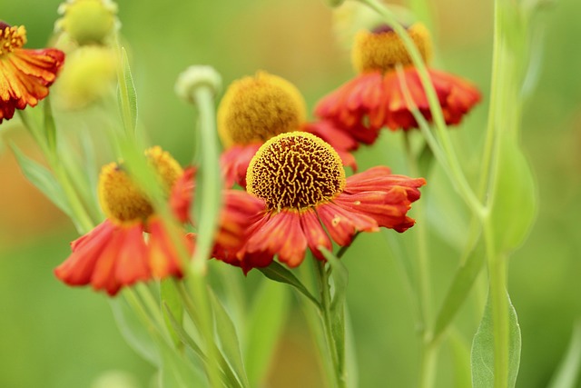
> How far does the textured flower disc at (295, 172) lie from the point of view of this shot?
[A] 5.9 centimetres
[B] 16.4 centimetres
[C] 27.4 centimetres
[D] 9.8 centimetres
C
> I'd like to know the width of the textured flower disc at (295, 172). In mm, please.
22 millimetres.
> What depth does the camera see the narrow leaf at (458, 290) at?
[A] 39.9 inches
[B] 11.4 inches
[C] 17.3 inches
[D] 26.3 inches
B
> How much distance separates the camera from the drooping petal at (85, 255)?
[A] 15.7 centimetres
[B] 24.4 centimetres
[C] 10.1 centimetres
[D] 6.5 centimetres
B
